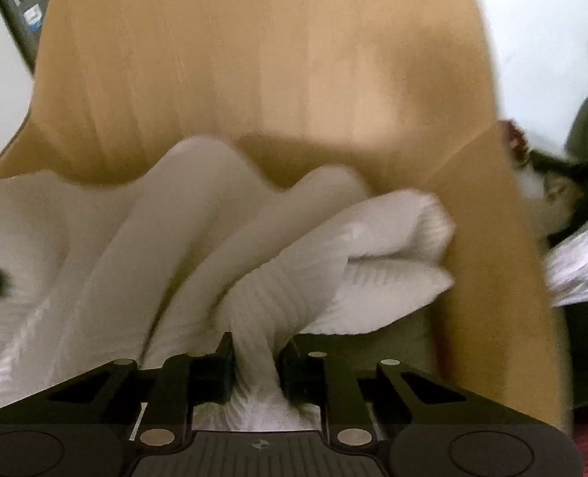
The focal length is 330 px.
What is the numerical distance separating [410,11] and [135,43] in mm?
230

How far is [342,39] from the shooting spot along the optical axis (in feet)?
0.682

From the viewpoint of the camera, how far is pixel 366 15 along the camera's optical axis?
0.190m

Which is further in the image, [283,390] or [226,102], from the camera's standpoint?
[226,102]

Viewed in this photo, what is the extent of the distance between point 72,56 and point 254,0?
0.192 meters

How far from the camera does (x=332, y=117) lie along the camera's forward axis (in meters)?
0.250

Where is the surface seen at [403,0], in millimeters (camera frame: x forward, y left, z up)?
(173, -76, 159)

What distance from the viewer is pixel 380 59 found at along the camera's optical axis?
20.5 centimetres

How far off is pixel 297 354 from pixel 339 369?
0.017 m

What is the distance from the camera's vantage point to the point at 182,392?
69 mm

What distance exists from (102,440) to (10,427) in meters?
0.023

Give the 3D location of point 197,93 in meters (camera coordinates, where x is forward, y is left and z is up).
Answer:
(0.271, 0.083, 0.131)

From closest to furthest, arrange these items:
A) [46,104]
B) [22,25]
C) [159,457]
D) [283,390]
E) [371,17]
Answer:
[159,457] → [283,390] → [371,17] → [46,104] → [22,25]

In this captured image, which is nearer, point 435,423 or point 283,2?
point 435,423

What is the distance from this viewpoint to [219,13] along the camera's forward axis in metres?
0.219

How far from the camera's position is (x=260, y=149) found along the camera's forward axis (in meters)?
0.293

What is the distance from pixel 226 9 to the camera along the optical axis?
8.51 inches

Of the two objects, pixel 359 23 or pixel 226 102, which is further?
pixel 226 102

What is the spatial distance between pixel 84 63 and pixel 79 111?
5.3 centimetres

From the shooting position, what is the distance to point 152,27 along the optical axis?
23.1 cm

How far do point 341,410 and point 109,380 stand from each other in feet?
0.187

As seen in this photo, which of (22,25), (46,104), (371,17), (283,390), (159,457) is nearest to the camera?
(159,457)

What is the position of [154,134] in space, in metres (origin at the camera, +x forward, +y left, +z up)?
(0.303, 0.136, 0.106)
